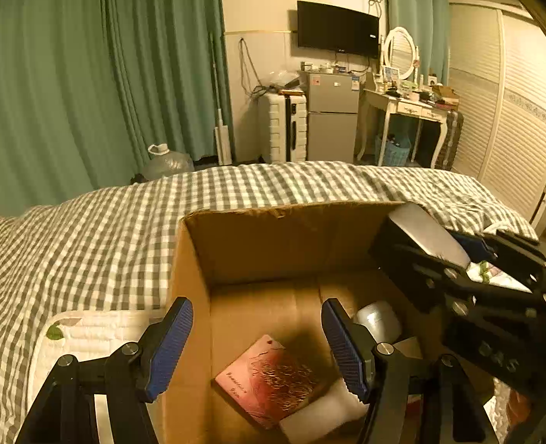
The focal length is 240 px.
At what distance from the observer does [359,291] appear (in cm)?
24.0

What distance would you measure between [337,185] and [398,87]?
6.009 ft

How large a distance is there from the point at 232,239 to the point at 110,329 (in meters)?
0.165

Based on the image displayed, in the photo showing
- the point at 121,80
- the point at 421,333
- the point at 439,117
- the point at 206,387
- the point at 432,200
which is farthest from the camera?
the point at 439,117

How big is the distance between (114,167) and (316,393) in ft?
5.940

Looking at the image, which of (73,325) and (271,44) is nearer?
(73,325)

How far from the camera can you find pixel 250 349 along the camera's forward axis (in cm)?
19.5

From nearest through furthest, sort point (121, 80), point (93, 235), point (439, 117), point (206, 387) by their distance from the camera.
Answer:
point (206, 387) < point (93, 235) < point (121, 80) < point (439, 117)

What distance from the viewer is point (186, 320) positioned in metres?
0.098

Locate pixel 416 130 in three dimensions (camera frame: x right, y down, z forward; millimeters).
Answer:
(1461, -939, 1967)

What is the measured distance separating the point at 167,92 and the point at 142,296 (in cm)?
193.0

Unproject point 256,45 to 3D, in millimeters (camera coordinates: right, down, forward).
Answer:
(-103, -1402, 1501)

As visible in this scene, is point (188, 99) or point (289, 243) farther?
point (188, 99)

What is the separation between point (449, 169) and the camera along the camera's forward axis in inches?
73.86

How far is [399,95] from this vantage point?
57.93 inches

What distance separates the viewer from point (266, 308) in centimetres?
22.6

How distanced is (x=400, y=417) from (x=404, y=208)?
134mm

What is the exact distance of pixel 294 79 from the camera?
1.410 m

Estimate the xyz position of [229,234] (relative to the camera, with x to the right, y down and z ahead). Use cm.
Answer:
(-3.3, 0.9, 17.9)

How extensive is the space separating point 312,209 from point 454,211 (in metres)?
0.327

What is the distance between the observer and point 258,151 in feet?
6.765

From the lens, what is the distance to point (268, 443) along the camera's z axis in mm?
133
